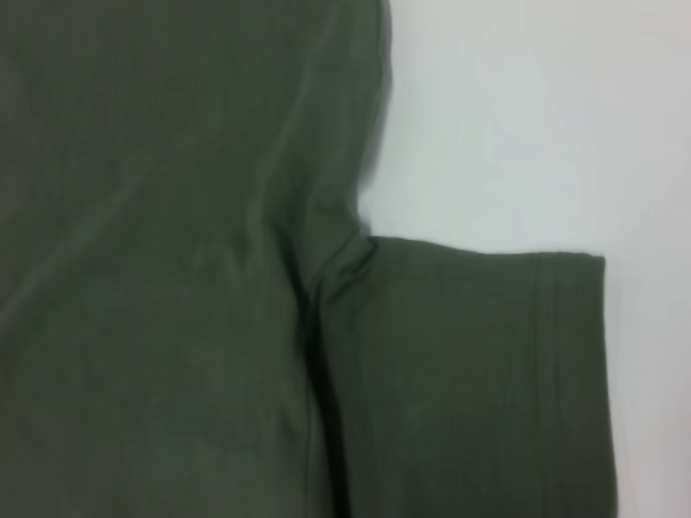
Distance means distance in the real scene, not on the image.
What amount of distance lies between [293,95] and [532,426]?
0.521ft

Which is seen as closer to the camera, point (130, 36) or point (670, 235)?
point (670, 235)

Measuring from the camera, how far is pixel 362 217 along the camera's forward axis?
0.260m

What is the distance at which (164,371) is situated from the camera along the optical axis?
10.25 inches

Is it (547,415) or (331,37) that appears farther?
(331,37)

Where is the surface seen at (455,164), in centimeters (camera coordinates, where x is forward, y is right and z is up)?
(25.6, 3.8, 3.3)

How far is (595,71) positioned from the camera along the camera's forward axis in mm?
251

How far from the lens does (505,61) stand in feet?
0.870

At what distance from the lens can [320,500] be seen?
21.9 centimetres

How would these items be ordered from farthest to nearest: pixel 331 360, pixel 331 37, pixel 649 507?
pixel 331 37, pixel 331 360, pixel 649 507

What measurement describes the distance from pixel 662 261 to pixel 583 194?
3.2 cm

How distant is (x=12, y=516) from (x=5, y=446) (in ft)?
0.086

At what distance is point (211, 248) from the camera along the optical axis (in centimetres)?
27.6

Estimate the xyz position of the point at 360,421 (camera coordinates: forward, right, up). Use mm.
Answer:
(228, 5, -51)

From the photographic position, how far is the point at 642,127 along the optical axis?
0.238 m

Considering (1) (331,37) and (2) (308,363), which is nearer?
(2) (308,363)

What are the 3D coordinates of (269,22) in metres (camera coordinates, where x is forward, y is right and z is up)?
(0.315, -0.033, 0.102)

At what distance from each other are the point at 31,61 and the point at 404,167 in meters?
0.210

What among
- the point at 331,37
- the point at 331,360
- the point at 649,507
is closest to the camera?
the point at 649,507

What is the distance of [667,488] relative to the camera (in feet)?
0.652

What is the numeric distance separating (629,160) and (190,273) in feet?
0.522

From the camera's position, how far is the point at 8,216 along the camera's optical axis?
0.323 m

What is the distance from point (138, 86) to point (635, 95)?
0.677 ft
